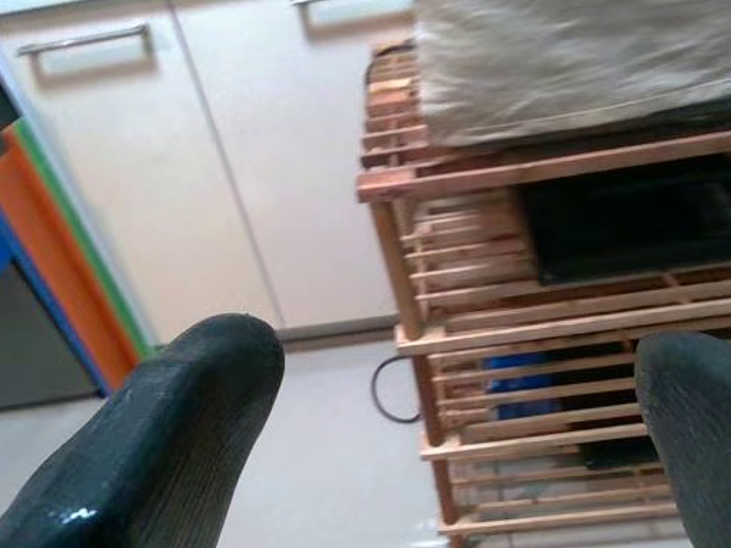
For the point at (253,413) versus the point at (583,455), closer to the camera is the point at (253,413).
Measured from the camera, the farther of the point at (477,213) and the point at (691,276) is the point at (477,213).
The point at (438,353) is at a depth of 63.1 cm.
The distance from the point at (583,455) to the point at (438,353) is 40.0 cm.
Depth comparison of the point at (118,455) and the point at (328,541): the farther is the point at (328,541).
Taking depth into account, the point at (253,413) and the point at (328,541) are 91.1 cm apart.
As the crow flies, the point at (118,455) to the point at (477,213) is 80.2 cm.
